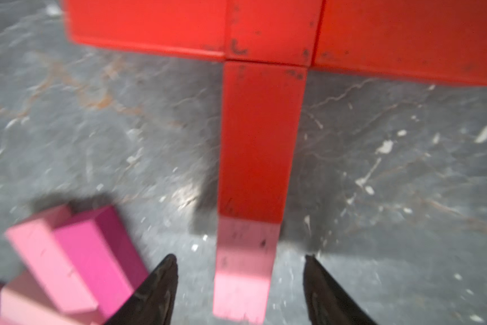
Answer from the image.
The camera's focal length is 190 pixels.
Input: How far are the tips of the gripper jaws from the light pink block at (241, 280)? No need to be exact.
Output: 10 mm
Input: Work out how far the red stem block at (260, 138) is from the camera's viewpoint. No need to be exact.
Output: 76 mm
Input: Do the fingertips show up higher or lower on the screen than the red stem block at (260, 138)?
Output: lower
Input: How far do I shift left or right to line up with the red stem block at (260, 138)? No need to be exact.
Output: right 6 mm
